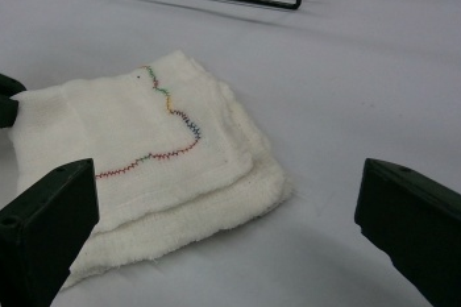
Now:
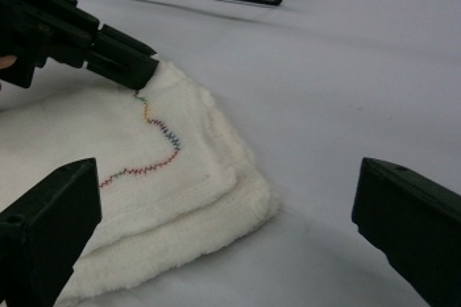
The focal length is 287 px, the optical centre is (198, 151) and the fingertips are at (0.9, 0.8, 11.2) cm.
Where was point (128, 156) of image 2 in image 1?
[152, 142]
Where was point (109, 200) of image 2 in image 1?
[135, 181]
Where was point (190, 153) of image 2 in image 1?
[210, 141]
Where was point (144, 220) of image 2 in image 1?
[166, 199]
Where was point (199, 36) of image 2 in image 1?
[220, 36]
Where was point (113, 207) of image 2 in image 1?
[139, 187]
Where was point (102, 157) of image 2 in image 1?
[128, 143]
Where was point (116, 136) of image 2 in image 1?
[141, 124]
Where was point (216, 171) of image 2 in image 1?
[234, 157]
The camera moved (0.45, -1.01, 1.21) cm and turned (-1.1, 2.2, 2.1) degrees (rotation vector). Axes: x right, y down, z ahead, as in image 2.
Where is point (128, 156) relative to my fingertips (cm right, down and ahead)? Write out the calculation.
Match in image 1: (152, 142)
Lens distortion: small
Corrected for the turn = (152, 142) rotated by (1.1, -2.2, -2.1) degrees = (140, 138)
Disparity in y = 138 − 156 = -18 px
Pixels from centre = 138 − 151 = -13 px
Depth = (focal length × move down − pixels from centre × move ahead) / disparity = (287 × (-1.01) − (-13) × 1.21) / (-18) = (-289.87 − (-15.73)) / (-18) = -274.14 / (-18) = 15.2 cm
Right of the camera = (x − centre x) × depth / focal length = (128 − 198) × 15.2 / 287 = -3.7 cm
Down from the camera = (y − centre y) × depth / focal length = (156 − 151) × 15.2 / 287 = 0.3 cm
From the fingertips = (right, down, depth) − fingertips = (-3.7, 0.3, 15.2) − (0.9, 0.8, 11.2) = (-4.6, -0.5, 4.0) cm
If I closed now, would that point be between the fingertips? no
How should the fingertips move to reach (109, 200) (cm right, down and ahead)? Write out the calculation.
Match in image 1: (135, 181)
Lens distortion: small
Corrected for the turn = (135, 181) rotated by (1.1, -2.2, -2.1) degrees = (125, 178)
Disparity in y = 178 − 200 = -22 px
Pixels from centre = 178 − 151 = 27 px
Depth = (focal length × move down − pixels from centre × move ahead) / disparity = (287 × (-1.01) − 27 × 1.21) / (-22) = (-289.87 − 32.67) / (-22) = -322.54 / (-22) = 14.7 cm
Right of the camera = (x − centre x) × depth / focal length = (109 − 198) × 14.7 / 287 = -4.6 cm
Down from the camera = (y − centre y) × depth / focal length = (200 − 151) × 14.7 / 287 = 2.5 cm
From the fingertips = (right, down, depth) − fingertips = (-4.6, 2.5, 14.7) − (0.9, 0.8, 11.2) = (-5.5, 1.7, 3.5) cm
If I closed now, would that point be between the fingertips? no
